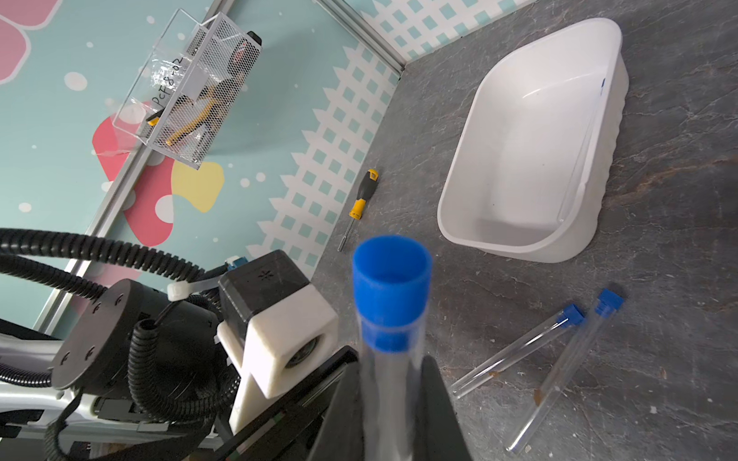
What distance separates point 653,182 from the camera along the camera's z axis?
0.849ft

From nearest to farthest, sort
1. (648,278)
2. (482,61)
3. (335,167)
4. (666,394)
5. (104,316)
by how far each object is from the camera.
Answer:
1. (104,316)
2. (666,394)
3. (648,278)
4. (482,61)
5. (335,167)

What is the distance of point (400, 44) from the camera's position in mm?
803

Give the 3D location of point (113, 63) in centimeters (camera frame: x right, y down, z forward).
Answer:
(-48.6, -29.8, 58.9)

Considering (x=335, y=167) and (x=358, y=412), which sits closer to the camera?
(x=358, y=412)

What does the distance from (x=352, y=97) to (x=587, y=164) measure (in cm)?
68.7

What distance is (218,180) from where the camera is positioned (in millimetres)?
704

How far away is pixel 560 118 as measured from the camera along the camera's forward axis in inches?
13.93

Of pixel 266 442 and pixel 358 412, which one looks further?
pixel 266 442

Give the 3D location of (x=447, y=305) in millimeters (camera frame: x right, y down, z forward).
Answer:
(103, 89, 394)

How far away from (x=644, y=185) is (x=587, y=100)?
0.124m

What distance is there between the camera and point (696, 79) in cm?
25.7

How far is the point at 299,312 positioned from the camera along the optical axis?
0.131 metres

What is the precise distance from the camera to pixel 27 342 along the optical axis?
0.314 m

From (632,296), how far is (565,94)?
0.239 meters

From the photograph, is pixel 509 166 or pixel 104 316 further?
pixel 509 166

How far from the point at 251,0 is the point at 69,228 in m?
0.569

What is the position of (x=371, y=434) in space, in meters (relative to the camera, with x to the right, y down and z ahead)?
(0.001, 0.051, 0.086)

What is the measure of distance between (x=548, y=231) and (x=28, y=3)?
2.879 feet

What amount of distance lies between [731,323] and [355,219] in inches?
22.53

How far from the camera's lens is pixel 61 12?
0.547m

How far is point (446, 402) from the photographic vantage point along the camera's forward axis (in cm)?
7.7

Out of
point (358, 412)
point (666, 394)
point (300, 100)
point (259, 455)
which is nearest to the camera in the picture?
point (358, 412)
